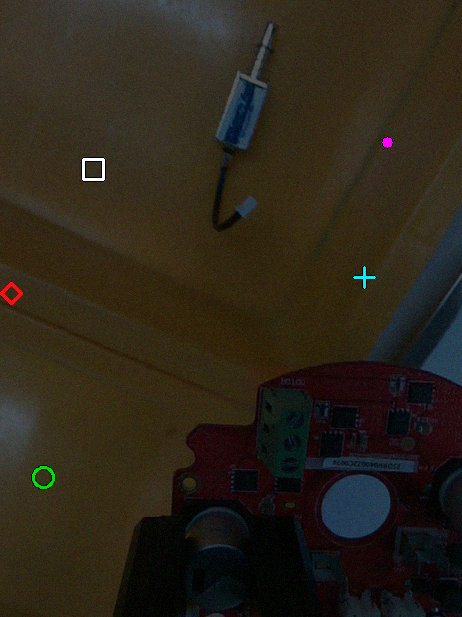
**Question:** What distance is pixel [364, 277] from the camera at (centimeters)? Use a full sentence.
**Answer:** Looking through the camera, pixel [364, 277] is about 18.1cm away.

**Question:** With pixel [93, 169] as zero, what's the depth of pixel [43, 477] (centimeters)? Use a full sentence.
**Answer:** How much farther pixel [43, 477] is than pixel [93, 169] from the camera: 5.4cm.

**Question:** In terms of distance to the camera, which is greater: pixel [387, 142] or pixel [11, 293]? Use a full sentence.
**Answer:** Between pixel [387, 142] and pixel [11, 293], the more distant from the lens is pixel [387, 142].

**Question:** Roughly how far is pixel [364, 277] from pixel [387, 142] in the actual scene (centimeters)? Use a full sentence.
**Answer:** distance from pixel [364, 277] to pixel [387, 142] is roughly 7.9cm

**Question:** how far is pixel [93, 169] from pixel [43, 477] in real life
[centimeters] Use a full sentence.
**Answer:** As the crow flies, pixel [43, 477] to pixel [93, 169] is 18.9cm.

